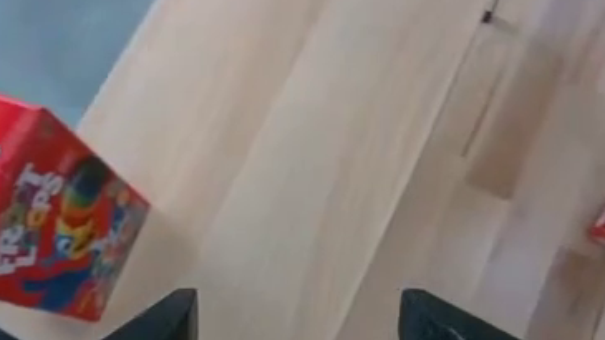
[request] Does the end effector have to travel left to line up with the red box seen at x=15, y=209?
(A) No
(B) Yes
[reply] B
[request] How far away does the red box seen at x=15, y=209 sit from the point where this was shot?
(A) 7.9 inches
(B) 14.2 inches
[reply] A
